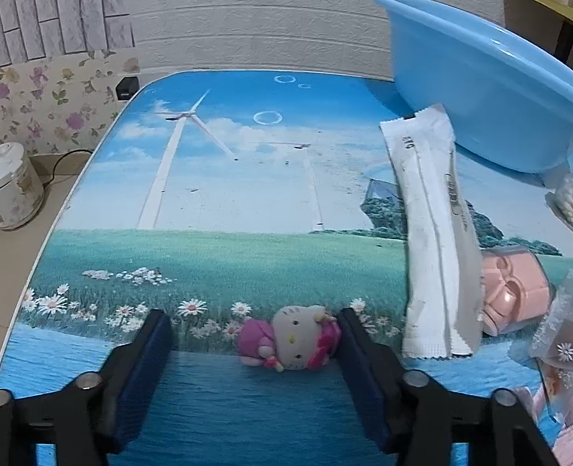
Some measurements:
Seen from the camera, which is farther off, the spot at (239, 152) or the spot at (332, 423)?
spot at (239, 152)
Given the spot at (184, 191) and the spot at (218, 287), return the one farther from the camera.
spot at (184, 191)
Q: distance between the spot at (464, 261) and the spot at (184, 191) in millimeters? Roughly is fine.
149
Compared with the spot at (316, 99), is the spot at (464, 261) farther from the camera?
no
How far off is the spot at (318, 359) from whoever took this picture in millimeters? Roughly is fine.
103
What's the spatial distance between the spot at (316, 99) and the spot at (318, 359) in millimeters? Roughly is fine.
226
